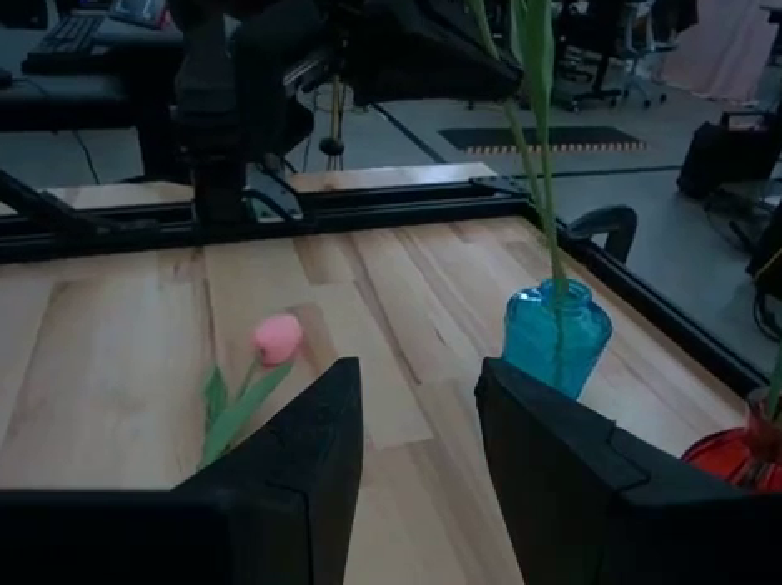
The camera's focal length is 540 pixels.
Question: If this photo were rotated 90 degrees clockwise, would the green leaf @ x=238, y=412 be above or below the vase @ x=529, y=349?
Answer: above

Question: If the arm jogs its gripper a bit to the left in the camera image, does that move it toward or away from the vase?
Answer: away from

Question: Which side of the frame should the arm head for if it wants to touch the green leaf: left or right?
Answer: left

